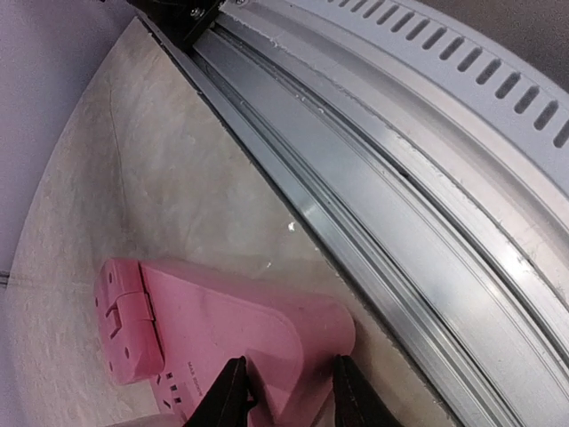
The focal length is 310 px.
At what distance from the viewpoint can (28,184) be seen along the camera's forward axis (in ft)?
1.643

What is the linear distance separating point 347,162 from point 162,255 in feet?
0.444

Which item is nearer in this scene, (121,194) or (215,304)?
(215,304)

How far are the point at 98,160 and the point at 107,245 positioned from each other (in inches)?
4.23

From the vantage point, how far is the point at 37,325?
13.62 inches

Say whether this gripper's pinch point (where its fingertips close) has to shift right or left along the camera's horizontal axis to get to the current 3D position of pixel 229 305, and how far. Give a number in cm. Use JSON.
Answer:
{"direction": "left", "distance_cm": 2.1}

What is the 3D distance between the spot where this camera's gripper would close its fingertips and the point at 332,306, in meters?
0.027

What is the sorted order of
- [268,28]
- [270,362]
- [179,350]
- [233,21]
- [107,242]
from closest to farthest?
1. [270,362]
2. [179,350]
3. [268,28]
4. [233,21]
5. [107,242]

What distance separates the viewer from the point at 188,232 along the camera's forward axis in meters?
0.189

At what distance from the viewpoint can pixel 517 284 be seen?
0.304 feet

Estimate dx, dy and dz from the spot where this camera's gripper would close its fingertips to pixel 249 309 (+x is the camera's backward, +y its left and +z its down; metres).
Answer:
(-0.003, 0.013, -0.020)

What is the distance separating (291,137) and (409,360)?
12.1cm

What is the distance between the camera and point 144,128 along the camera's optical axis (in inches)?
9.83

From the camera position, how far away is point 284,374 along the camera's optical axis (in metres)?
0.083

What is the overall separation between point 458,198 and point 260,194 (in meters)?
0.098

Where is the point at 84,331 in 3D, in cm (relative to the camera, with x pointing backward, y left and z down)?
(-24.9, 19.6, 11.4)

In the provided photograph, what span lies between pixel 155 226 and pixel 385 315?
0.164 metres

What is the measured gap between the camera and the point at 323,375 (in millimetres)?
89

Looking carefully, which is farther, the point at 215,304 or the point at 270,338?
the point at 215,304

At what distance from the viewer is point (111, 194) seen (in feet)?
0.849

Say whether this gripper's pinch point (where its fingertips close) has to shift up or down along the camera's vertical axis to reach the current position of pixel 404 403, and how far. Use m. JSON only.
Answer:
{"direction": "down", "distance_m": 0.026}

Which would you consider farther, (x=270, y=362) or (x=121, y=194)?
(x=121, y=194)

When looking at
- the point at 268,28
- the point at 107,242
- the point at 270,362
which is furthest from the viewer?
the point at 107,242

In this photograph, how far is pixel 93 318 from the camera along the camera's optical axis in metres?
0.241

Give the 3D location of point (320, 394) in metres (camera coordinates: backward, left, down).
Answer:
(-0.092, -0.012, 0.059)

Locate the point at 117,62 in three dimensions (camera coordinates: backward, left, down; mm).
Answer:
(-340, 221, -199)

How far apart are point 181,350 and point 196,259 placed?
64 mm
